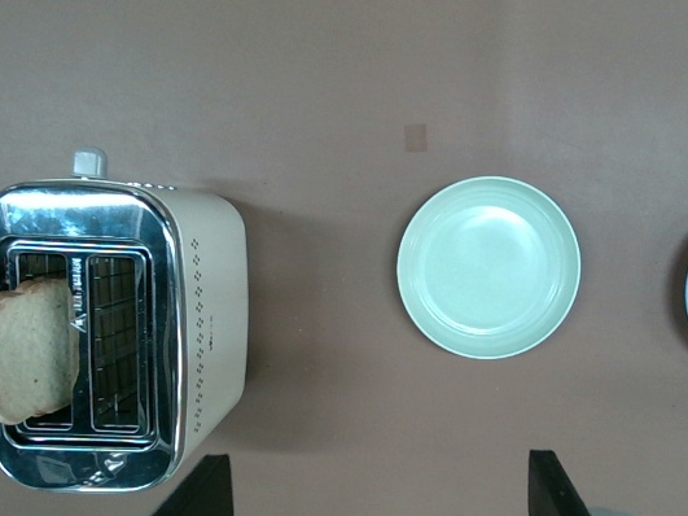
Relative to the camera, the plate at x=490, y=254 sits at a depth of 557 mm.
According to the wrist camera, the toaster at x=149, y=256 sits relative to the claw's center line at 57 mm up.
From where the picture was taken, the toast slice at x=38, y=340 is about 378 mm away.
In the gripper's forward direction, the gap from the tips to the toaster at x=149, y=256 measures 221 mm.
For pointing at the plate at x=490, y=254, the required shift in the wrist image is up.
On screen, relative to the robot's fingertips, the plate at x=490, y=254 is higher.
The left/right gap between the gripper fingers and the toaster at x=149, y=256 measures 192 mm left.
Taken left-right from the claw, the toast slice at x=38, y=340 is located 276 mm left.
